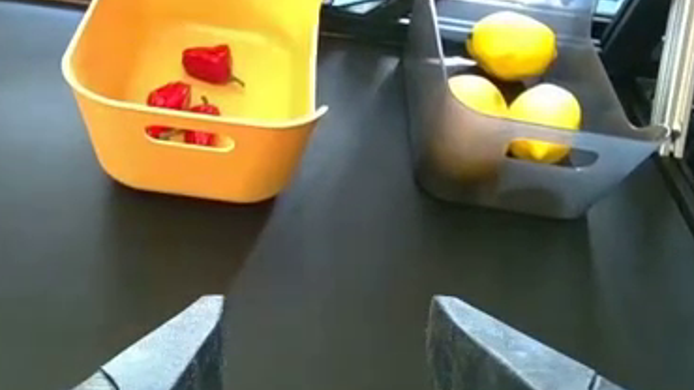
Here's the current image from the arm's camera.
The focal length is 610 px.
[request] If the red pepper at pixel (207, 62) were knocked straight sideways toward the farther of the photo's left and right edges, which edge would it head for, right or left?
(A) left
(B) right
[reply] (B)
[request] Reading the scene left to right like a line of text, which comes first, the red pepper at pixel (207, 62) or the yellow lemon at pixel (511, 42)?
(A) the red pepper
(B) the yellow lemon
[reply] (A)
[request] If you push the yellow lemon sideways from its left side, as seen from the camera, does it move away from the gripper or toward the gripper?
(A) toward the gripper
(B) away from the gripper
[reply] (B)
